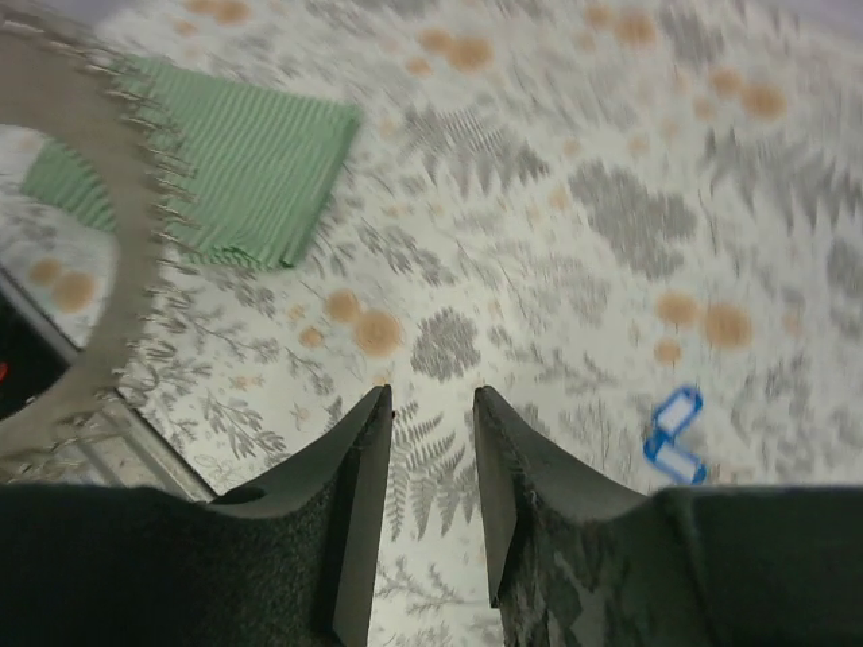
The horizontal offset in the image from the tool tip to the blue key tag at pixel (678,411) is 188 mm right.
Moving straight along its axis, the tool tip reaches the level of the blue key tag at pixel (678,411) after 132 mm.
